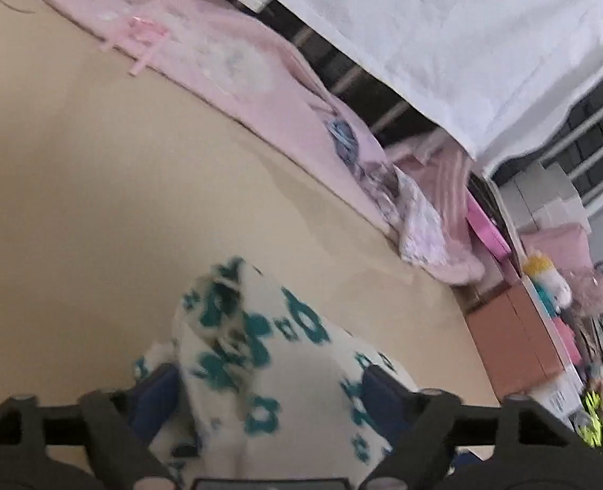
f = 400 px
(1) Out of the pink garment seen at (219, 69) and the white sheet seen at (432, 0), which one is the farther away?
Solution: white sheet
(2) So how far away from us is point (429, 185) in this picture? Give it in mm. Leave out the unit.
Solution: 849
(3) What's the camera's distance to point (293, 107)? Give it in mm. Leave out the unit.
Solution: 589
(4) How far is point (559, 438) from me, looking through this camera? Give it in mm. Leave out the unit.
Solution: 67
(5) Tell me which of point (554, 365) and point (149, 344) sits nearer to the lens.
Solution: point (149, 344)
(6) Which is farther away in this picture, point (75, 324) or point (155, 257)?
Solution: point (155, 257)
